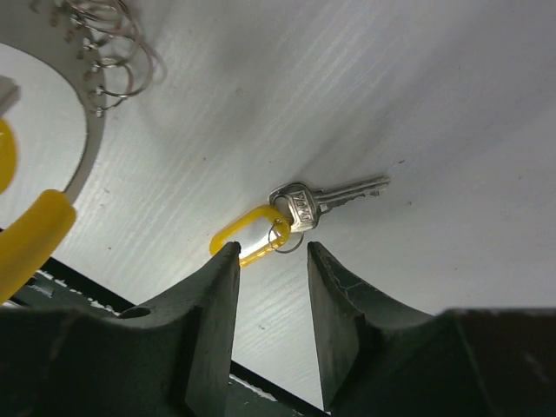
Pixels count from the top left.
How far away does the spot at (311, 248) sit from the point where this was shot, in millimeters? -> roughly 137 mm
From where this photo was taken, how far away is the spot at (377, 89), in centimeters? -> roughly 12.4 cm
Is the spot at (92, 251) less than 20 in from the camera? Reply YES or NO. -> YES
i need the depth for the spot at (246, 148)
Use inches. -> roughly 5.6 in
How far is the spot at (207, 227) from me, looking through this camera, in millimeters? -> roughly 169 mm
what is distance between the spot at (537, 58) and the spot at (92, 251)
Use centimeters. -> roughly 21.9 cm
